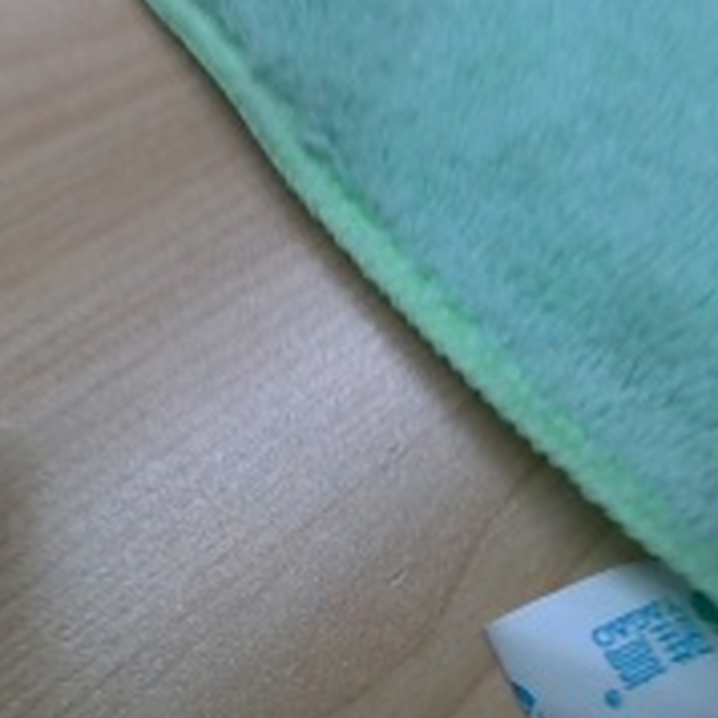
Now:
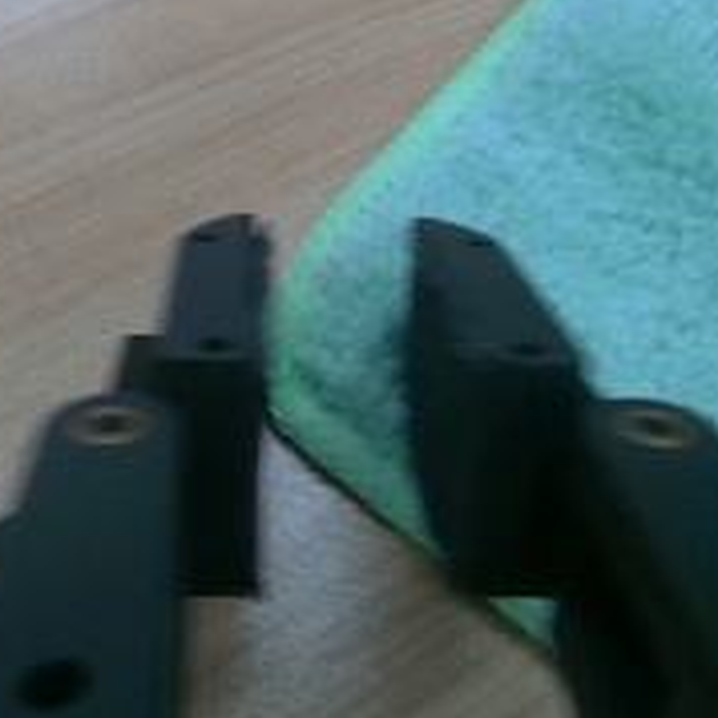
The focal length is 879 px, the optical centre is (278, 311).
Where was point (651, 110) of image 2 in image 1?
out of view
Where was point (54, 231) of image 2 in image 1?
out of view
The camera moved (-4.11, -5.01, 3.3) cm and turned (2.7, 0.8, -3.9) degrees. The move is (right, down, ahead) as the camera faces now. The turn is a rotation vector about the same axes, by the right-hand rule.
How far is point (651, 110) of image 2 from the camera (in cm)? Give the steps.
Same point in image 1: out of view, so can't triangulate
Estimated depth ≈ 11.7 cm
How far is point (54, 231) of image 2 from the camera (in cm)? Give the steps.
Same point in image 1: out of view, so can't triangulate
Estimated depth ≈ 12.1 cm
